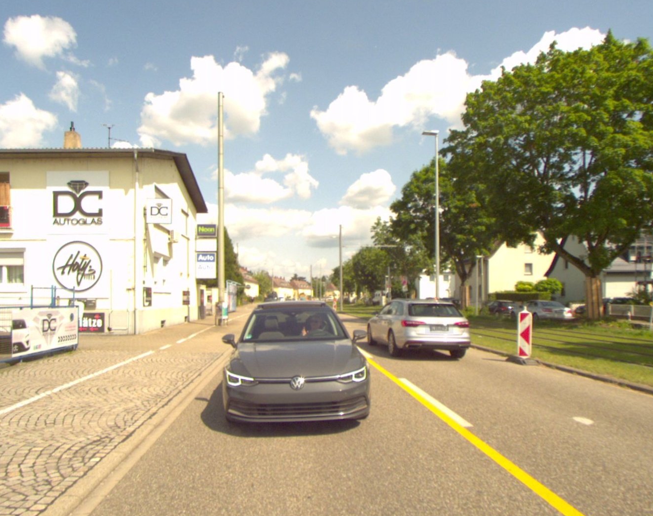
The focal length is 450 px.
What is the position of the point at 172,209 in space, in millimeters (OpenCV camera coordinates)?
(-7758, -2341, 22030)

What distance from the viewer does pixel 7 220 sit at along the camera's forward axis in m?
16.8

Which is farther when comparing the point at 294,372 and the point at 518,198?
the point at 518,198

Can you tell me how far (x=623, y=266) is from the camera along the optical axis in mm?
44319

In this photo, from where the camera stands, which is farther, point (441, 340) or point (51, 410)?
point (441, 340)

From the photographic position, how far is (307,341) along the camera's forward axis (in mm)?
6769

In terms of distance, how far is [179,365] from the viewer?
10.5 metres

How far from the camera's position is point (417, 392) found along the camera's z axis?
24.5 feet

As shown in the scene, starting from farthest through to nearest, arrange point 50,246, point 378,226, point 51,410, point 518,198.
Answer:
point 378,226 > point 518,198 > point 50,246 > point 51,410

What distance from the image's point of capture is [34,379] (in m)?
8.16

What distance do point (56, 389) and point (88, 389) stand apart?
574 millimetres

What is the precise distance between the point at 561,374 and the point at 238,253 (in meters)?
66.0

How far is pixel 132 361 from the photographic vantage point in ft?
35.5

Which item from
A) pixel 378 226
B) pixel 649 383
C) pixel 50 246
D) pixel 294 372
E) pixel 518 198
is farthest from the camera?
pixel 378 226

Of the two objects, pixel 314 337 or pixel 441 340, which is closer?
pixel 314 337

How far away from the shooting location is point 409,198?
4131 centimetres

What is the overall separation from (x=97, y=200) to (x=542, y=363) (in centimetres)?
1622

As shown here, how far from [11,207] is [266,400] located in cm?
1752

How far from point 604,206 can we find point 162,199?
19754 mm

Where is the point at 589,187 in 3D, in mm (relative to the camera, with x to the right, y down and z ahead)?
(12940, -3371, 24342)

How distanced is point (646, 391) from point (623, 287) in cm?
4219

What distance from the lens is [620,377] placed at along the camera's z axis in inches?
362

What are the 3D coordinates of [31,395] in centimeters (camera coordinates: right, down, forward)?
(-495, 228, 693)
